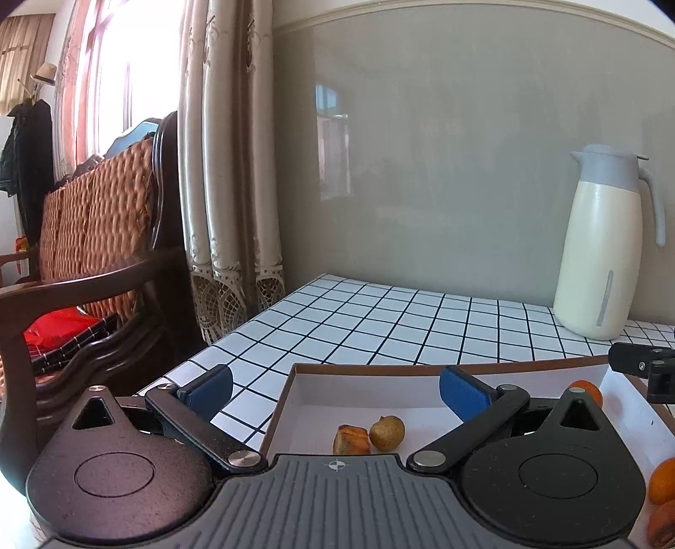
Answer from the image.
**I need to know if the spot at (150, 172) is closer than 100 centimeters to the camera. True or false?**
true

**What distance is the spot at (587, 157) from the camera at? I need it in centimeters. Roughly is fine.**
Roughly 30 centimeters.

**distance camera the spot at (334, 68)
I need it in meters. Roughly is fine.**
The camera is 0.50 meters from the spot at (334, 68).

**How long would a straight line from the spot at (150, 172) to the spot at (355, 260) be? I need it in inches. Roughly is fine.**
Close to 20 inches.

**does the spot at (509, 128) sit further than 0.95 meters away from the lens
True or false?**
false

